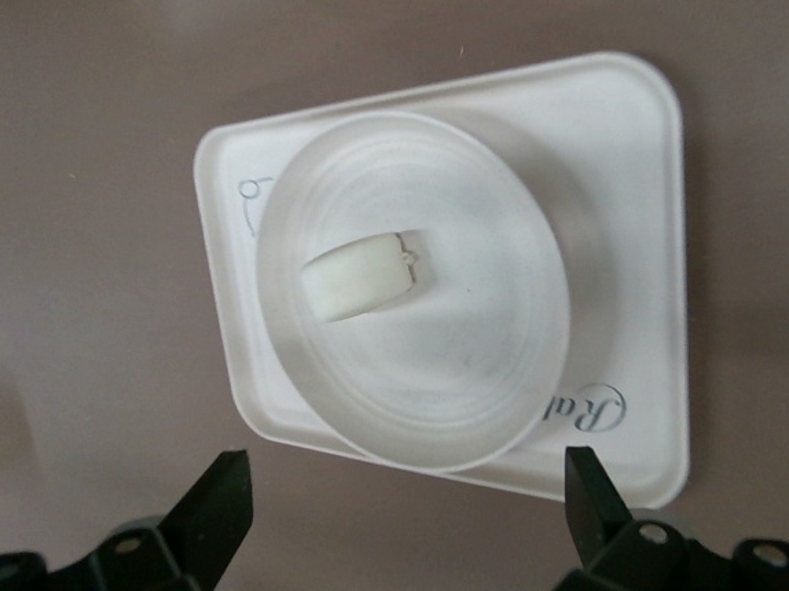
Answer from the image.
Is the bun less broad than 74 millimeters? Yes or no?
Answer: Yes.
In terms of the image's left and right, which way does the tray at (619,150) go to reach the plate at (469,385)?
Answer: Left.
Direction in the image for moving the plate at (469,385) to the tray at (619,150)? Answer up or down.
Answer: Up.
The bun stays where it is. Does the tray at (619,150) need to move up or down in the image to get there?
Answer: Down.
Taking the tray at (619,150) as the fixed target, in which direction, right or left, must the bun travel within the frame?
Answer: Right.
